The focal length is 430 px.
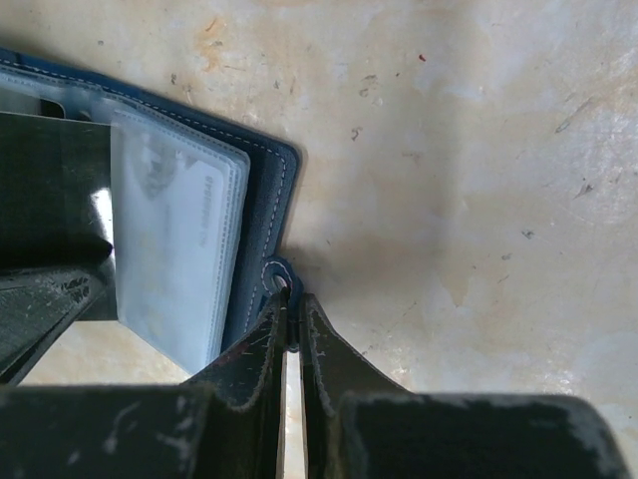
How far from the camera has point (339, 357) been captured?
89mm

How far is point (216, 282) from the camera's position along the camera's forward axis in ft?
0.477

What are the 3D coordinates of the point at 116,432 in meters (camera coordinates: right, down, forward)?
(-0.015, 0.014, 0.031)

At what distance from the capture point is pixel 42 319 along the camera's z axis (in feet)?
0.491

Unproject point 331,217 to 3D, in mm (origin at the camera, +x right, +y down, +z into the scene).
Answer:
(4, -7, 136)

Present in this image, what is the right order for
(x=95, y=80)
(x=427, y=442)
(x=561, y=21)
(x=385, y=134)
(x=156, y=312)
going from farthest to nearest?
1. (x=156, y=312)
2. (x=95, y=80)
3. (x=385, y=134)
4. (x=561, y=21)
5. (x=427, y=442)

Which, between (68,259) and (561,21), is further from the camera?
(68,259)

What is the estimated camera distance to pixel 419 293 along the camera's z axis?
0.137 meters

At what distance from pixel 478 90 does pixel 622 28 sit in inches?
1.21

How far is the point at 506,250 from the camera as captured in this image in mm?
123

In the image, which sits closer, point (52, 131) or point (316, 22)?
point (316, 22)

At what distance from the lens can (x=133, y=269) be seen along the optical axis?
6.35 inches

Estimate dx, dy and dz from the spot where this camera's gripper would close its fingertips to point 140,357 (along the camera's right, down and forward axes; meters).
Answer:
(-0.076, 0.034, 0.051)

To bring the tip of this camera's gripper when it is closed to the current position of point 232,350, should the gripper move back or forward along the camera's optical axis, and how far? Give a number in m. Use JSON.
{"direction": "back", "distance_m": 0.055}

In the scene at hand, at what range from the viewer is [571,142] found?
0.349 feet

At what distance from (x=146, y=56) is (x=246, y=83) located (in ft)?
0.118

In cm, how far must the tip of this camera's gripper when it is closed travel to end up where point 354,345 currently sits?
2.7

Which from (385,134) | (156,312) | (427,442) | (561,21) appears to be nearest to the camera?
(427,442)

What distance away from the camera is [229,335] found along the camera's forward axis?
165 mm

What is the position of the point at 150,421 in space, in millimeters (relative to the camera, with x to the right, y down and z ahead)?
(-13, 14, 31)

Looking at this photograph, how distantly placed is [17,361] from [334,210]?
0.125 m

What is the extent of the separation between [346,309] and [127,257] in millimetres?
84

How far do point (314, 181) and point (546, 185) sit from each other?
0.064 meters

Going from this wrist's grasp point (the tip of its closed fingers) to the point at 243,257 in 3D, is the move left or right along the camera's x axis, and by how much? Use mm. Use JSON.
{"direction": "left", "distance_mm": 18}

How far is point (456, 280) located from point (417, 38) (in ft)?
0.227

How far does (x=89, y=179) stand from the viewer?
0.479 feet
